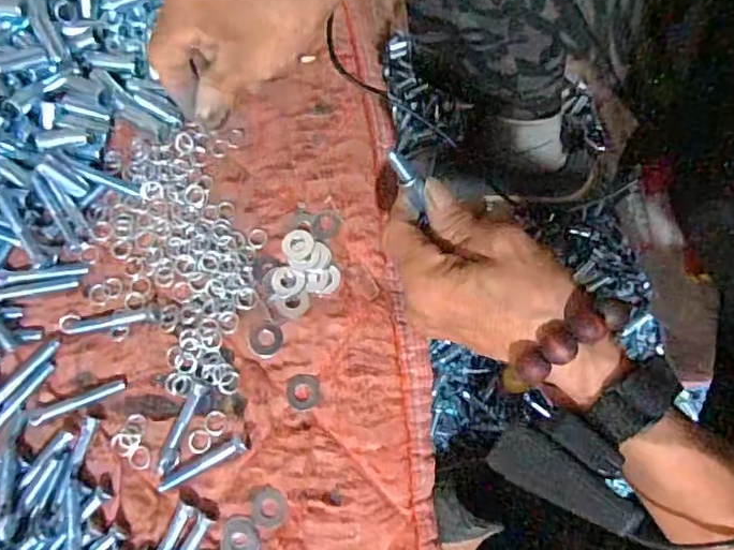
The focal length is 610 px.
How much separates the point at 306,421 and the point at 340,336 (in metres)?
0.057

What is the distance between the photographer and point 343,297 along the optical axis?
1.295 feet

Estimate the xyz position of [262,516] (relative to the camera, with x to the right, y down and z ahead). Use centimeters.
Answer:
(-6.2, 14.3, 35.7)

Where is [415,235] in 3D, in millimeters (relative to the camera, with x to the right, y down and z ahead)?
(27, -22, 341)

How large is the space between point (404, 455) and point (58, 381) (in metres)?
0.219

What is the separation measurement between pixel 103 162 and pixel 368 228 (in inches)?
7.33

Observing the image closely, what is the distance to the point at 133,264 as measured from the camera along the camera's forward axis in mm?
394

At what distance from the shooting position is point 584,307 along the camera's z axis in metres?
0.308

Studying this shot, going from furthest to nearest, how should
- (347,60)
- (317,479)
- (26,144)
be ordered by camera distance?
(347,60) > (26,144) > (317,479)

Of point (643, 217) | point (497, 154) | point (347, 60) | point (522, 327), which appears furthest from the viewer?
point (497, 154)

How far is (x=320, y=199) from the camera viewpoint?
412 mm

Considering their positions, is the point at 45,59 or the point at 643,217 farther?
the point at 643,217

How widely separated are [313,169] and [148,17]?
160 millimetres

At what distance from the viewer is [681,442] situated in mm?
290

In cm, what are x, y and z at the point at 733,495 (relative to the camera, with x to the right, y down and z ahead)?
(16.6, 10.0, 28.0)

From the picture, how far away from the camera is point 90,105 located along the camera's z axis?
411 mm

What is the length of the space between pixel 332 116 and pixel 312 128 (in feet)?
0.054

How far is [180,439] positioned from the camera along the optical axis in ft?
1.183

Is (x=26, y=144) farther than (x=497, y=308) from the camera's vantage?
Yes

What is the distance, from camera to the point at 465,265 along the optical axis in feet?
1.071

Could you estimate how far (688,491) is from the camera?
0.288 m

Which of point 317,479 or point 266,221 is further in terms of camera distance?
point 266,221

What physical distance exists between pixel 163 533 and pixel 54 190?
0.750 ft
